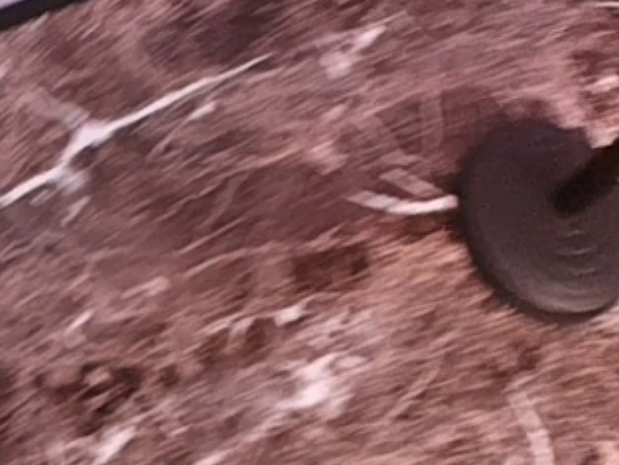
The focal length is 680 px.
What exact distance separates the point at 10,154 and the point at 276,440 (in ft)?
0.607

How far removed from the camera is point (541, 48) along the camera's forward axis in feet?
1.275

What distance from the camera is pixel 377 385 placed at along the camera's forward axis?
0.966 feet

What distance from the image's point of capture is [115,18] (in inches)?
13.62

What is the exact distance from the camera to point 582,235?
0.324 m

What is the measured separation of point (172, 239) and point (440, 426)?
148mm

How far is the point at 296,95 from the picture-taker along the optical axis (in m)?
0.345

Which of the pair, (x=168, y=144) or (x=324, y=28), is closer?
(x=168, y=144)

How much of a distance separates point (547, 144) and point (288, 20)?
0.155 meters

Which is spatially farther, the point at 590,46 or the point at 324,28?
the point at 590,46

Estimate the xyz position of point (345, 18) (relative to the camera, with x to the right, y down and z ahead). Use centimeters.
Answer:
(2.3, -12.0, 37.1)

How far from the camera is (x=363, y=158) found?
337mm

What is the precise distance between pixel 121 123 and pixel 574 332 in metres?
0.249

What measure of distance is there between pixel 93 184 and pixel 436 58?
7.87 inches

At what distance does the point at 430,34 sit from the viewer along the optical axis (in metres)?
0.376

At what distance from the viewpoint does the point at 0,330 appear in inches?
10.78

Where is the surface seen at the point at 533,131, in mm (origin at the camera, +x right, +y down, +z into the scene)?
(120, -52, 345)

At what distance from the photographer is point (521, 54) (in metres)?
0.384

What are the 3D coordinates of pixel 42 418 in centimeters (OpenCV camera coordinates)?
(-11.1, 8.0, 26.3)

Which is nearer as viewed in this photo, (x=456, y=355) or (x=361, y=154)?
(x=456, y=355)

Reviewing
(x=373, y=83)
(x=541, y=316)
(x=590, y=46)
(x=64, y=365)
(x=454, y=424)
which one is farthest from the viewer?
(x=590, y=46)

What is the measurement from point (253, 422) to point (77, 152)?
0.500 feet

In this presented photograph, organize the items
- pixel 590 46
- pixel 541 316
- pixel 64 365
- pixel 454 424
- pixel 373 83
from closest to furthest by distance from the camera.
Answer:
1. pixel 64 365
2. pixel 454 424
3. pixel 541 316
4. pixel 373 83
5. pixel 590 46
